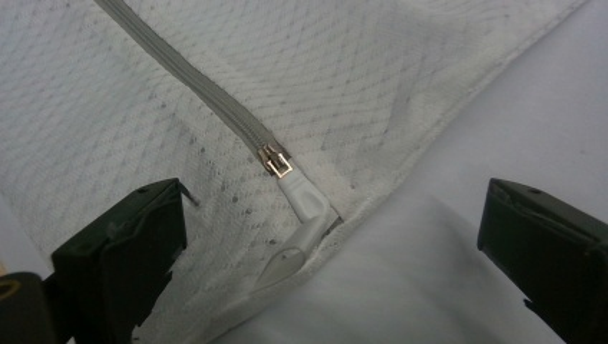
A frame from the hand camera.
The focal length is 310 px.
> Which is more close to camera, the spot at pixel x=502, y=189 or the spot at pixel x=528, y=56? Tell me briefly.
The spot at pixel x=502, y=189 sits closer.
> Give the depth of the spot at pixel x=149, y=199 relative to the camera. Tell me briefly.
About 7.2 cm from the camera.
> Please compute the straight-line distance between the spot at pixel x=452, y=185 and the spot at pixel x=541, y=59. Tell me briefly.
Estimated: 7.1 cm.
> Please tell me the depth of the spot at pixel x=541, y=59 as seen from the camera. Tell me briefly.
It's roughly 12.9 cm from the lens.
> Looking from the camera, how much further away is the spot at pixel x=330, y=102 than the spot at pixel x=238, y=240? Tell me briefly.
Something like 2.5 cm.
> Does the spot at pixel x=452, y=185 sit beyond the 20 cm mark from the camera? Return a boolean.
false
